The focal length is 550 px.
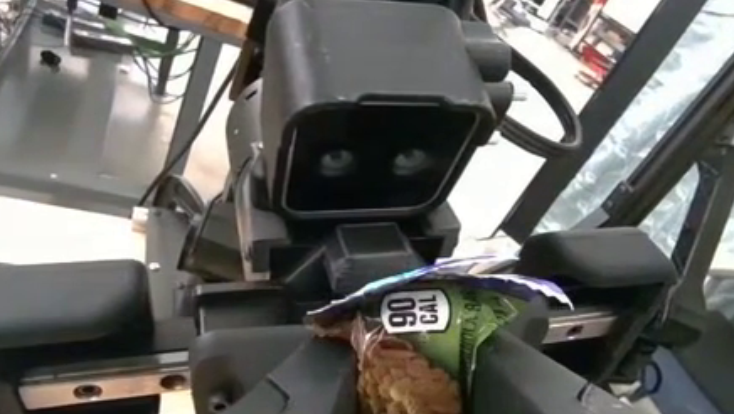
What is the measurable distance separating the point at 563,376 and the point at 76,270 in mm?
112

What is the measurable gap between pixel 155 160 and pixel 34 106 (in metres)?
0.403

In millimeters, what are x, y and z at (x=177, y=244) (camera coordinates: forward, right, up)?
(604, -211, -43)

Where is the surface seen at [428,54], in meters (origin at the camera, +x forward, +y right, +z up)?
(0.137, 0.015, 0.037)

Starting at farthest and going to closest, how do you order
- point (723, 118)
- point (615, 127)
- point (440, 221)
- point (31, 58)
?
point (615, 127) → point (31, 58) → point (723, 118) → point (440, 221)

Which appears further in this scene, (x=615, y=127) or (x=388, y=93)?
(x=615, y=127)

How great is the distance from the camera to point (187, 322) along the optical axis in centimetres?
14.7

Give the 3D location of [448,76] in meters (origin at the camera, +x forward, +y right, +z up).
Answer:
(0.134, 0.020, 0.031)

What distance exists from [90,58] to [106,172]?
2.496 ft

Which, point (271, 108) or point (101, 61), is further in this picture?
point (101, 61)

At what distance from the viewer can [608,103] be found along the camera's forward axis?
2.713m

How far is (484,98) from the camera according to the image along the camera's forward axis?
0.135 meters

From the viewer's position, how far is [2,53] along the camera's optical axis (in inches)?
73.12

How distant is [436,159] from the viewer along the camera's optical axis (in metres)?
0.145

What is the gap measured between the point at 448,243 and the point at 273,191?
57 mm

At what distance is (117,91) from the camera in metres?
2.068

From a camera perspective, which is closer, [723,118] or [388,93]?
[388,93]

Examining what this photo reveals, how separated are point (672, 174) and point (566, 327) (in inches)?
17.41

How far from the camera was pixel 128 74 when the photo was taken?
7.274 ft

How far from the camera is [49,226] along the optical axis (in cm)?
57.4

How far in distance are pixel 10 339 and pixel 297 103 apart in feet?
0.268

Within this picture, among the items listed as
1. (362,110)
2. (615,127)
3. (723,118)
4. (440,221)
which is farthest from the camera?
(615,127)

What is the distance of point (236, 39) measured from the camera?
1360 millimetres
